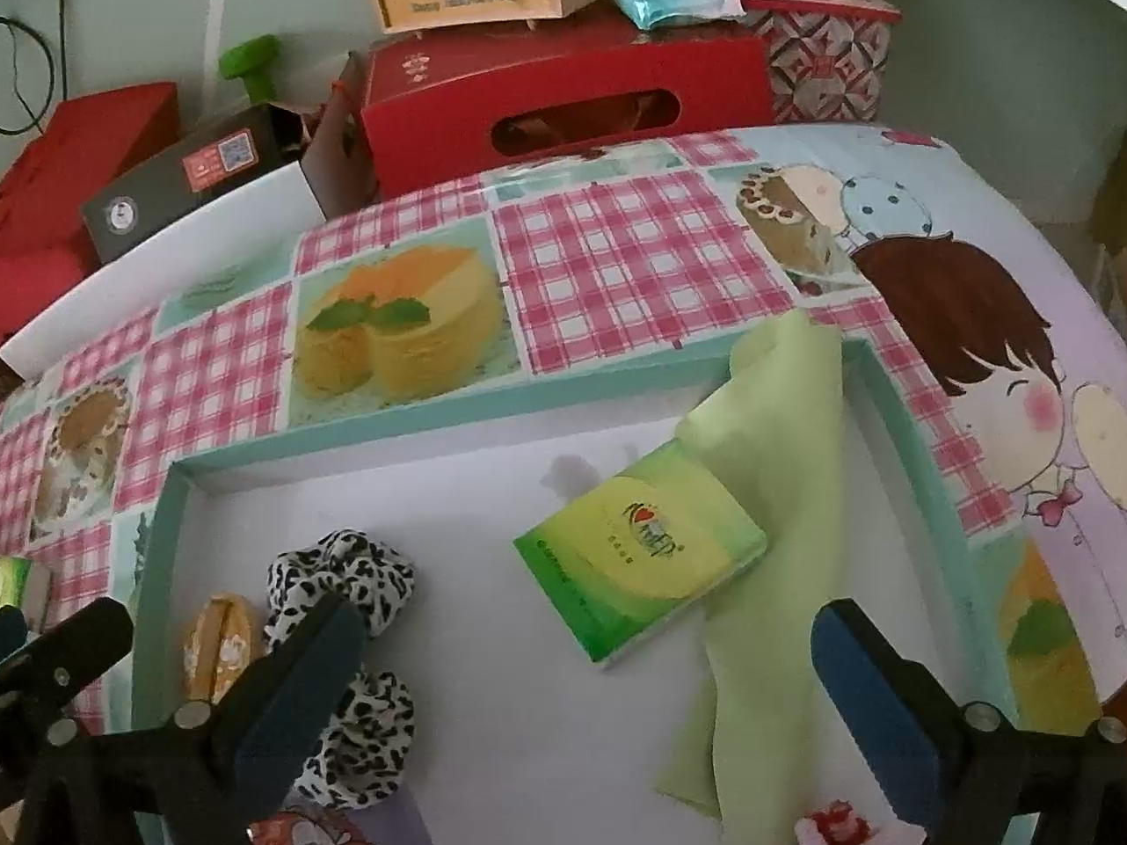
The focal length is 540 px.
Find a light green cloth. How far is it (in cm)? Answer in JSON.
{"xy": [765, 430], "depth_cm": 17.4}
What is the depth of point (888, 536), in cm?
17.0
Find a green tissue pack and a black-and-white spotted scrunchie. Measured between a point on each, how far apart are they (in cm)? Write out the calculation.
Green tissue pack: pixel (658, 534), depth ~ 15.6 cm
Black-and-white spotted scrunchie: pixel (354, 768), depth ~ 12.5 cm
Offset in the image plane ~ 11.1 cm
Depth offset = 15.6 - 12.5 = 3.1 cm
Total distance = sqrt(offset in the image plane**2 + depth offset**2) = sqrt(11.1**2 + 3.1**2) = 11.5 cm
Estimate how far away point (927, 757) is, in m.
0.057
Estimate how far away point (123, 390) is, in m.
0.257
